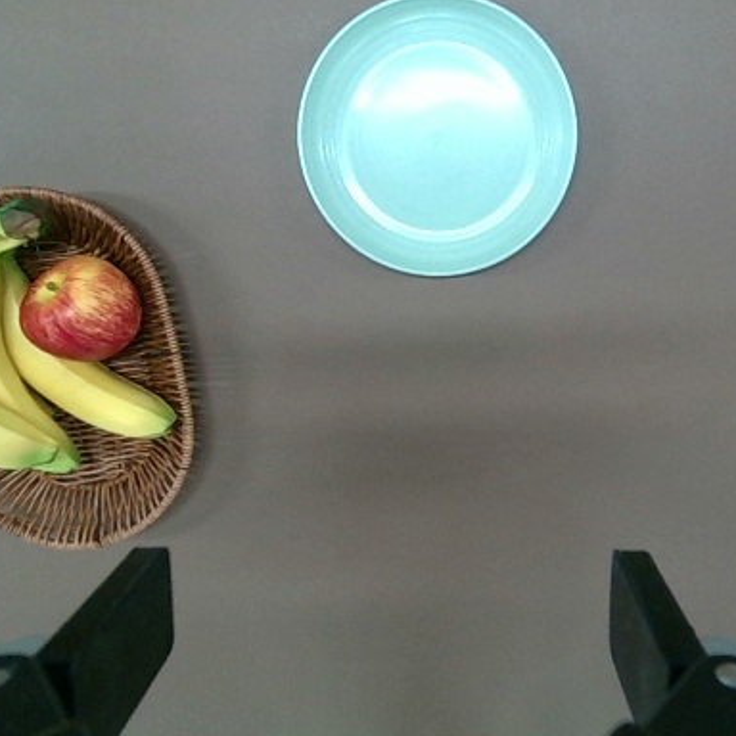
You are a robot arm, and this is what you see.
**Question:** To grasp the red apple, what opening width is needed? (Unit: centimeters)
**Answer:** 7.1

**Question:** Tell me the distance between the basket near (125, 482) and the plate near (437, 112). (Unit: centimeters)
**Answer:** 37.4

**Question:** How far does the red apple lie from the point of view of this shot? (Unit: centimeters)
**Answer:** 50.0

